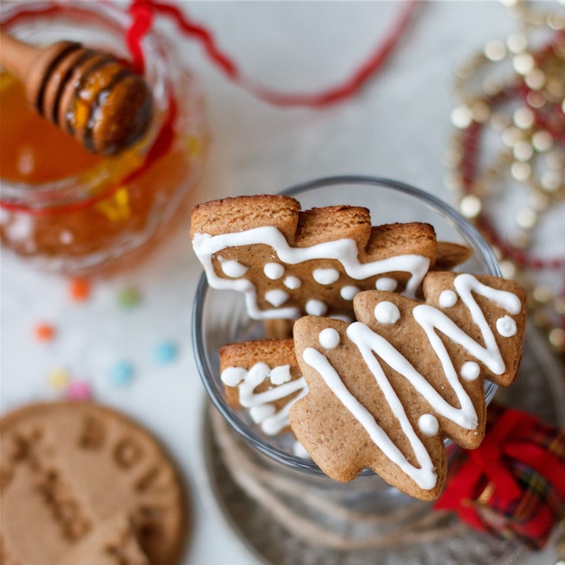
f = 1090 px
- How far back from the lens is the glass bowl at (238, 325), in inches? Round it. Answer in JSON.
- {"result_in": 13}
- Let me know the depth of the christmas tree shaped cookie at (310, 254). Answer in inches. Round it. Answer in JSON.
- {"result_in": 11}
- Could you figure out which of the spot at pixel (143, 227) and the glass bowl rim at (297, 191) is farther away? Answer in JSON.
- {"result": "spot at pixel (143, 227)"}
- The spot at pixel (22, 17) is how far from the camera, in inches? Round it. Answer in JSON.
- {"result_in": 15}
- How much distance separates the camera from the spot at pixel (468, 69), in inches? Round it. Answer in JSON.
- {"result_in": 16}
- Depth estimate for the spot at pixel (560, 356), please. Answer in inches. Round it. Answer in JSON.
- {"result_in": 15}
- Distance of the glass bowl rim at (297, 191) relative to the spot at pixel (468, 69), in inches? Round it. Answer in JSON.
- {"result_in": 5}
